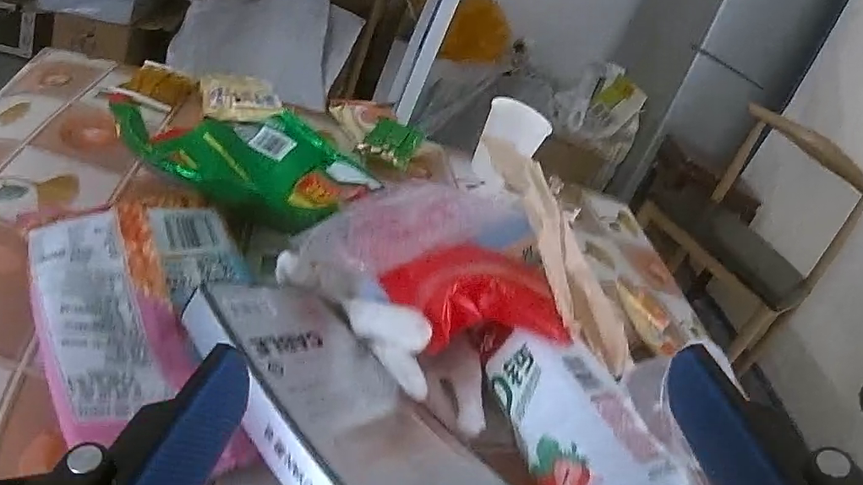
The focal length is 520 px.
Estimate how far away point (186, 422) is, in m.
0.077
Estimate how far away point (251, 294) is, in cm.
23.4
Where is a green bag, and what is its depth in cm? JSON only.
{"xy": [248, 166], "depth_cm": 39.2}
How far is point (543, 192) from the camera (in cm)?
31.9
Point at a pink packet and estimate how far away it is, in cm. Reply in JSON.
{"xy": [101, 318], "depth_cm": 20.2}
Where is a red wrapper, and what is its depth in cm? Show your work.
Position in the image: (478, 292)
Edges: (395, 303), (551, 290)
Apparent size = sqrt((551 - 395)^2 + (303 - 290)^2) = 157 px
Physical size: about 8.5 cm
Distance = focal length * physical size / apparent size = 520 * 8.5 / 157 = 28.2 cm
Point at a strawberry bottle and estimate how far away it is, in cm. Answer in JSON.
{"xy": [580, 444], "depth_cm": 22.5}
